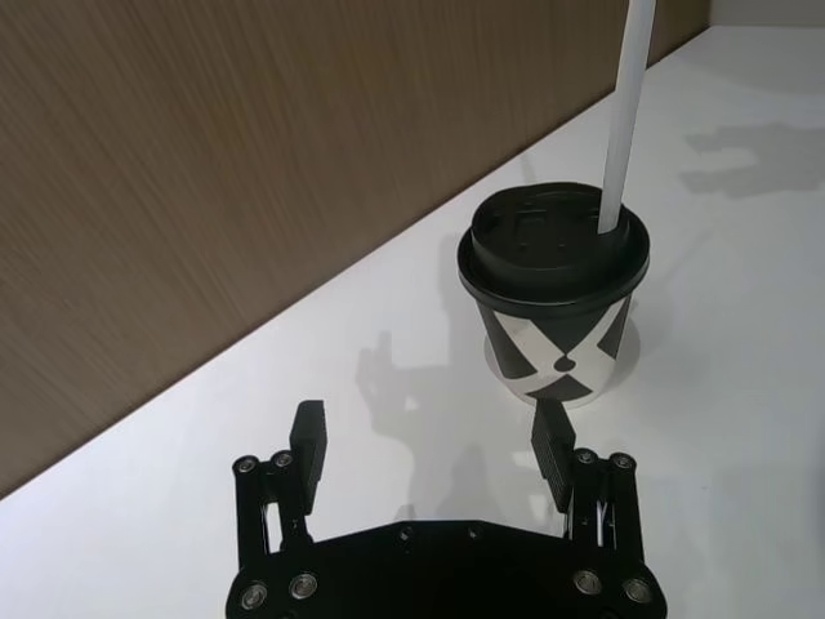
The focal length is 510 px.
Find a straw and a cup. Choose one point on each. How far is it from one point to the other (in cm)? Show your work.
Straw: pixel (637, 52), depth ~ 17.6 cm
Cup: pixel (551, 283), depth ~ 22.0 cm
Difference in the image plane ~ 8.1 cm
Depth difference = 22.0 - 17.6 = 4.4 cm
Total distance = sqrt(difference in the image plane**2 + depth difference**2) = sqrt(8.1**2 + 4.4**2) = 9.2 cm
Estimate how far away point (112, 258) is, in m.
0.317
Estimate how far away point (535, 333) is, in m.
0.235
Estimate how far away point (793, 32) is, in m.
0.580
